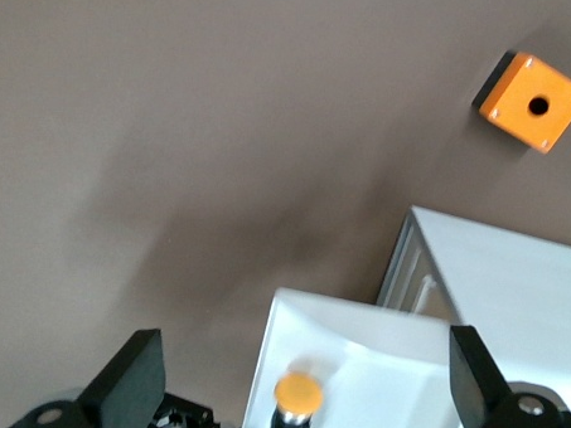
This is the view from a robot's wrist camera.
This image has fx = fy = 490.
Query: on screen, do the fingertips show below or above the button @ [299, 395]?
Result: above
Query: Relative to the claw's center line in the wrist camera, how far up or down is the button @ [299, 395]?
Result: down 5.7 inches
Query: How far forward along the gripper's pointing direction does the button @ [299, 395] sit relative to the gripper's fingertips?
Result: about 7.5 inches
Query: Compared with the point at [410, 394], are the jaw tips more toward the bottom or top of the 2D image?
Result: top
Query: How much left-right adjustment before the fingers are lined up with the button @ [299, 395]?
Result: left 0.7 inches
